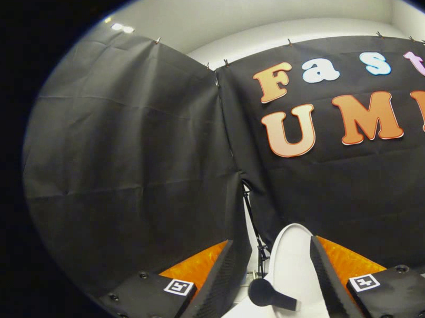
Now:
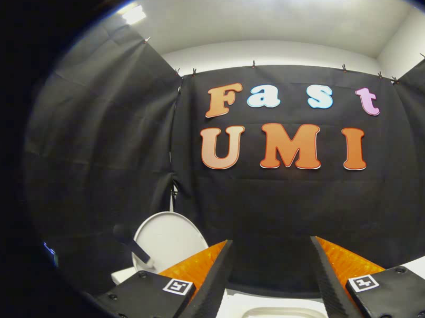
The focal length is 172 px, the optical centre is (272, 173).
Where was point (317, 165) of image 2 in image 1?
[401, 133]
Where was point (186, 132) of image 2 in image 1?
[242, 125]
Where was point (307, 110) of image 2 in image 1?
[371, 78]
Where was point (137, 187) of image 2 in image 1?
[208, 196]
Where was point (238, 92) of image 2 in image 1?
[288, 71]
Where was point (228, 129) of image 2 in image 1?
[294, 110]
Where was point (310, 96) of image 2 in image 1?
[367, 64]
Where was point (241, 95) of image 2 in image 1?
[294, 74]
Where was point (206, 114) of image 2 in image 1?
[261, 100]
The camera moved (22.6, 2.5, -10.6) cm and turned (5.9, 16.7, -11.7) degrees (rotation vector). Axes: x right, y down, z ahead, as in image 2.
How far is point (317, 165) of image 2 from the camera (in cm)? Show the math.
Match in image 1: (401, 133)
Lens distortion: too large to triangulate
Depth by eye ≈ 108.6 cm
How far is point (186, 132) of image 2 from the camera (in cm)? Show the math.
Match in image 1: (242, 125)
Lens distortion: too large to triangulate
Depth by eye ≈ 120.5 cm
